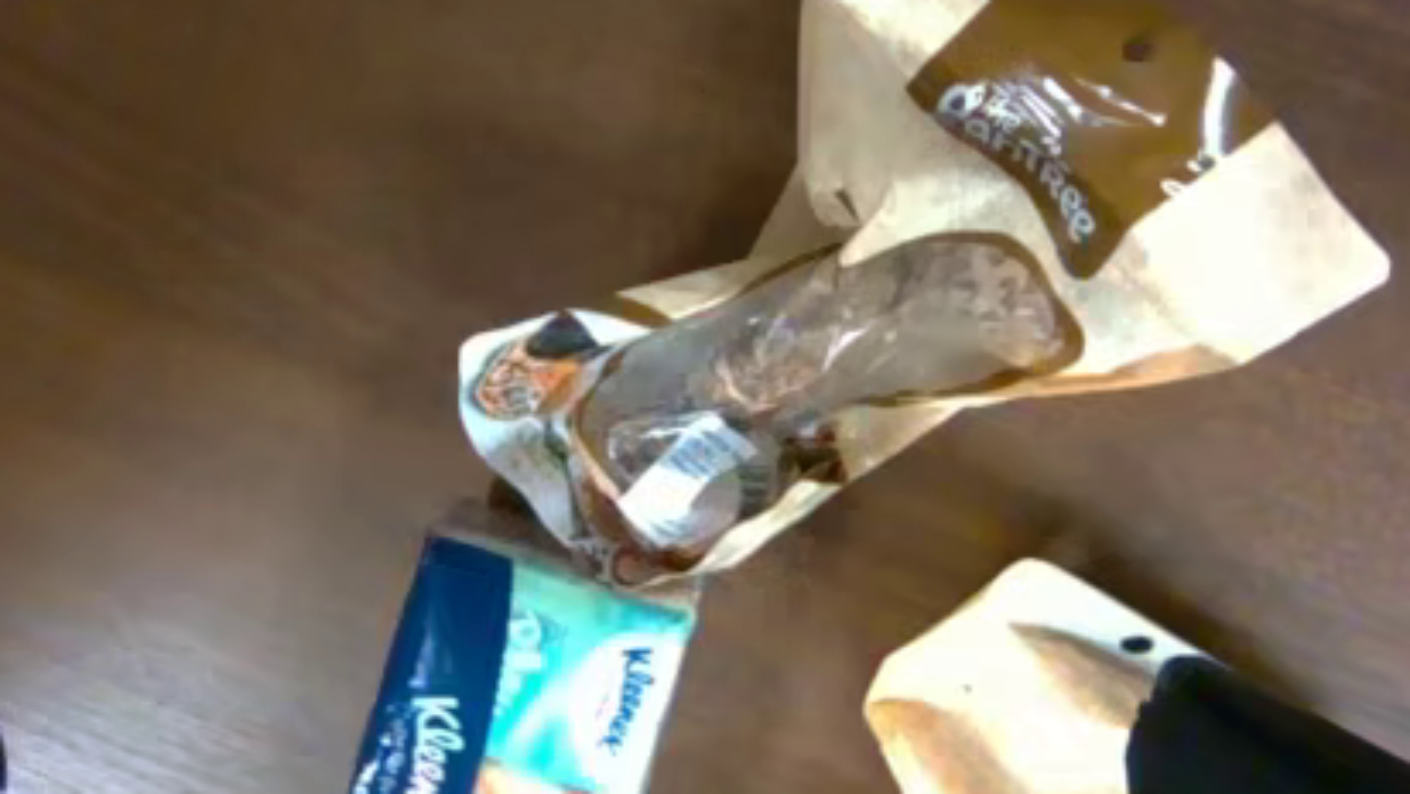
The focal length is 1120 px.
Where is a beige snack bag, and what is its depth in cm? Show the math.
Pixel: (1062, 227)
Endpoints: (568, 541), (1199, 36)
Apparent span = √((1199 − 568)² + (541 − 36)²) = 808 px
Actual span ≈ 20.1 cm
Distance from the camera = focal length × actual span / apparent span = 1120 × 20.1 / 808 = 27.9 cm
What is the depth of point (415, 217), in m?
0.344
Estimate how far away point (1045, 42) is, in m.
0.275
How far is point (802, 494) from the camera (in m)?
0.276
